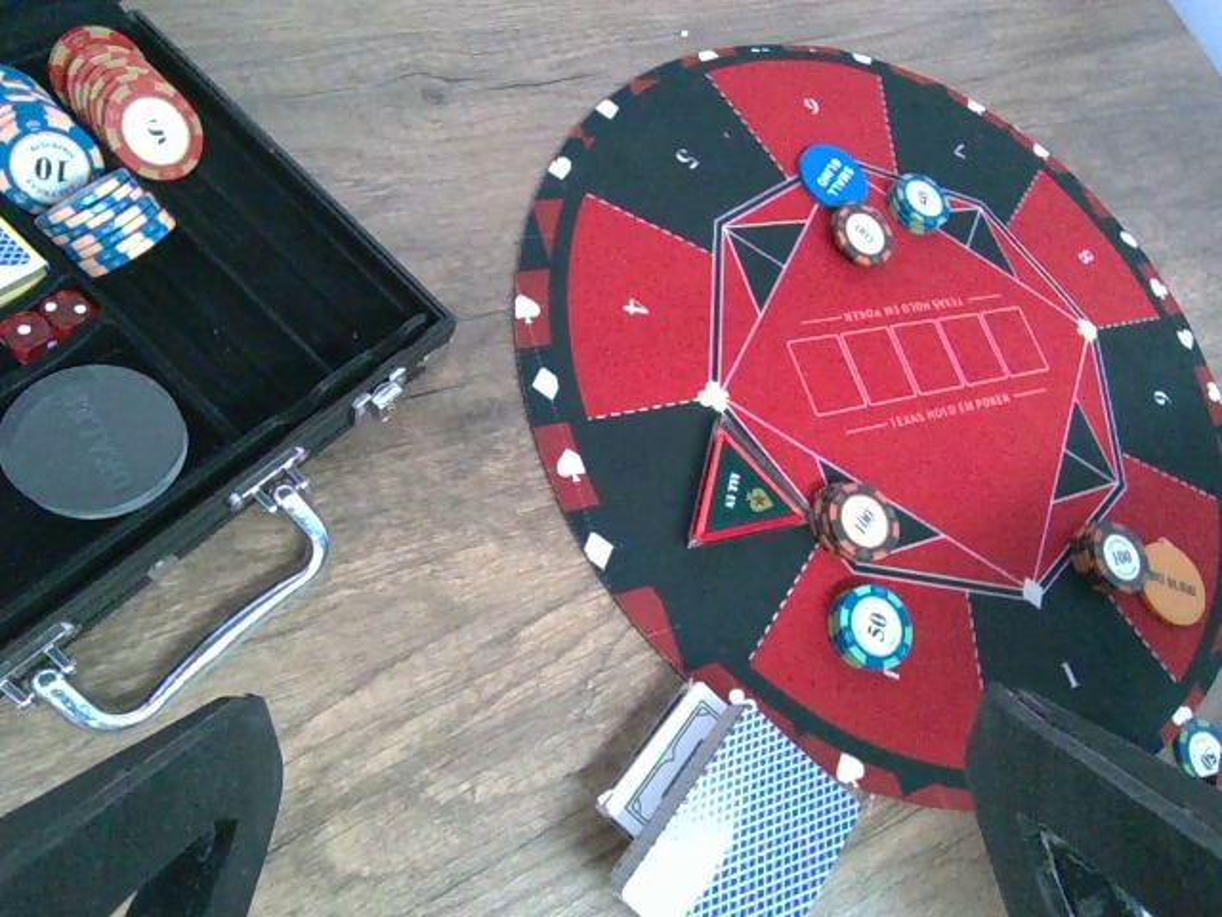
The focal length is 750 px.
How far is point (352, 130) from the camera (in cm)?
38.1
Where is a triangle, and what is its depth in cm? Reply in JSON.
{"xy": [745, 501], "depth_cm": 36.7}
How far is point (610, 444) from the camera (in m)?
0.360
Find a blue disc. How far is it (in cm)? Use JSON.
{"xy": [833, 176], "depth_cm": 46.7}
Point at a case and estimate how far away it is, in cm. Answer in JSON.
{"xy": [281, 325], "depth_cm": 31.5}
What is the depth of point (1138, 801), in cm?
6.4
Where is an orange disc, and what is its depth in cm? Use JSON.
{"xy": [1173, 591], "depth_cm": 43.1}
